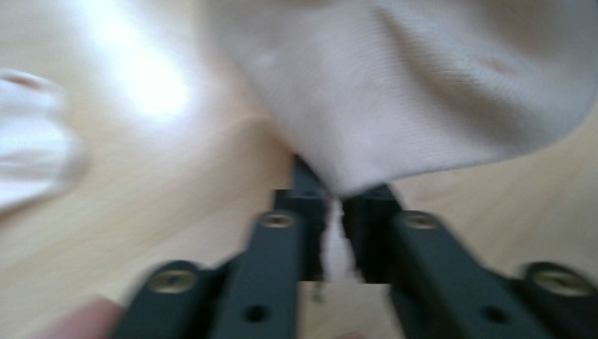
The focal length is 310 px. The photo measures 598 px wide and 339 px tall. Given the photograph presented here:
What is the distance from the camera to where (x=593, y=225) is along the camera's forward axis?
0.155 metres

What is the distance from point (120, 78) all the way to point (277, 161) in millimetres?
125

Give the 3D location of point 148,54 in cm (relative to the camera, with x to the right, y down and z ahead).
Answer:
(-10.8, -8.3, 22.0)

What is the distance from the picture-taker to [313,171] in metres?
0.095

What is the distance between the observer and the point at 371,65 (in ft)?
0.313

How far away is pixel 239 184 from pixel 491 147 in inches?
4.26

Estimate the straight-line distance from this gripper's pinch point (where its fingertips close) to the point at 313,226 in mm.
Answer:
36

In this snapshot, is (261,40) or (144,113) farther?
(144,113)

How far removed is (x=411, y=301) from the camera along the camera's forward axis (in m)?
0.061

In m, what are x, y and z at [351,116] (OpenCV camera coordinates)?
(0.017, -0.016, 0.096)

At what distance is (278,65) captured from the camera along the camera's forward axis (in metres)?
0.103

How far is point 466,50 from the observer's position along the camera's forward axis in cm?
8.8

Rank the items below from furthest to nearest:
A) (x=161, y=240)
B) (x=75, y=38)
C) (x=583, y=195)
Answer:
(x=75, y=38) > (x=583, y=195) > (x=161, y=240)

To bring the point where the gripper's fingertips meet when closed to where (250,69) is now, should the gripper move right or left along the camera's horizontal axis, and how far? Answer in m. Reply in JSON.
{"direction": "left", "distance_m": 0.028}

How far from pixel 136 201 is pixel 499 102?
0.148 meters

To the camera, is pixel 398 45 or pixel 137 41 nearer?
pixel 398 45

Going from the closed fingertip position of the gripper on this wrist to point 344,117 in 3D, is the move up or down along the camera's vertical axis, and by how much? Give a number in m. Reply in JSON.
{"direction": "up", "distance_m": 0.023}

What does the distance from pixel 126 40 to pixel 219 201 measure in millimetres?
170

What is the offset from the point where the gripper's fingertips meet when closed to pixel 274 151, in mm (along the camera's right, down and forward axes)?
(-24, -16, 57)

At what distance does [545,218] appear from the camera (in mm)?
155

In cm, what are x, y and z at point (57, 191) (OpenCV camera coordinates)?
(-11.3, 1.1, 14.2)

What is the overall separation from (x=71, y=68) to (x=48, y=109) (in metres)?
0.042

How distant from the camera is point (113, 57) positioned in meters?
0.215

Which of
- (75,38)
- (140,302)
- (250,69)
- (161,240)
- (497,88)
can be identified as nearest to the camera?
(140,302)

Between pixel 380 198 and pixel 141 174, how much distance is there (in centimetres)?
12.4

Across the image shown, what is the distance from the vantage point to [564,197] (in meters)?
0.166

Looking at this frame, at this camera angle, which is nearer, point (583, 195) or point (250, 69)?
point (250, 69)
